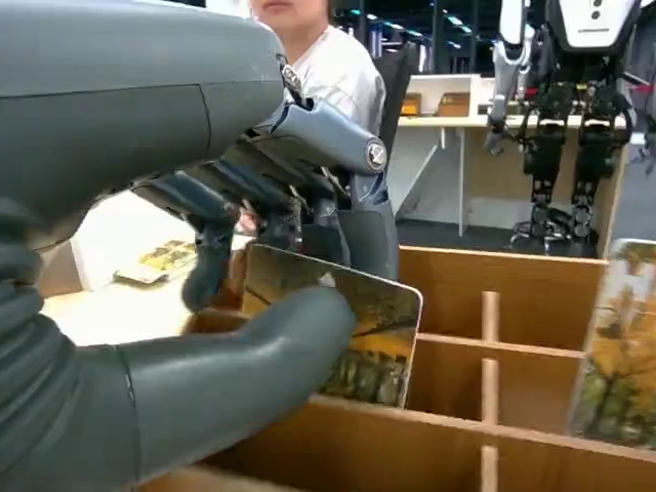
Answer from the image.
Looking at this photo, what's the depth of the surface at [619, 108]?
about 68.7 in
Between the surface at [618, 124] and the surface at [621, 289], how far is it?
about 80.1 in
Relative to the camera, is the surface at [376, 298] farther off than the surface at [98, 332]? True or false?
false
